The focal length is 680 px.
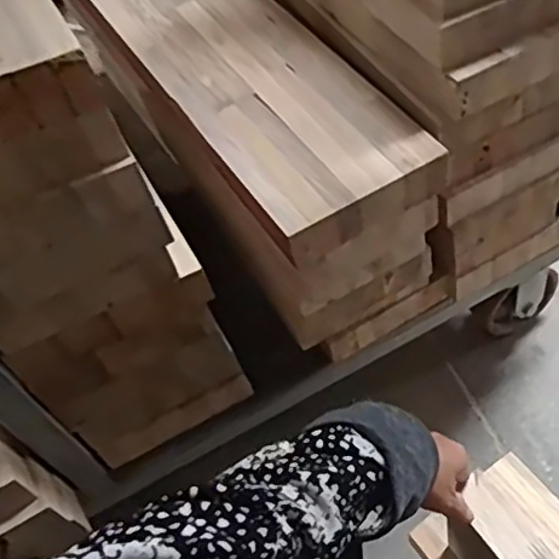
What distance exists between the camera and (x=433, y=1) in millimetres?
524

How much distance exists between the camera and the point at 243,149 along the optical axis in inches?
22.83

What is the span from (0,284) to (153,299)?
0.11 meters

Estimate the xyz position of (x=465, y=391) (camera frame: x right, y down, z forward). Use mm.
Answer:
(257, 154, 891)

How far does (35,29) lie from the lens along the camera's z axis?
446mm

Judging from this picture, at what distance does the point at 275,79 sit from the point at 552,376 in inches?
21.12

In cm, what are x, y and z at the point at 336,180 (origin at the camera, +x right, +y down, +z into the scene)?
(5.0, -7.5, 54.5)

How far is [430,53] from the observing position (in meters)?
0.54

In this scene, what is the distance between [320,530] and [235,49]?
1.552 feet

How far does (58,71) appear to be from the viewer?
0.43m

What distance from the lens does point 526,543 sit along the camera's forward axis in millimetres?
504

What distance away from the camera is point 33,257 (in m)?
0.50

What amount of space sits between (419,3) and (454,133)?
103mm

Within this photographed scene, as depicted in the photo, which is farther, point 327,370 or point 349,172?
point 327,370

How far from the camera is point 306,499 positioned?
375 millimetres

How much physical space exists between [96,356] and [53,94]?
0.22 meters

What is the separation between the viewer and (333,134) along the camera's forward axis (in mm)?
580

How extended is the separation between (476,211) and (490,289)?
0.481 ft

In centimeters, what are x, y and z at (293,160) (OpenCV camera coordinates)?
(1.7, -9.2, 56.4)
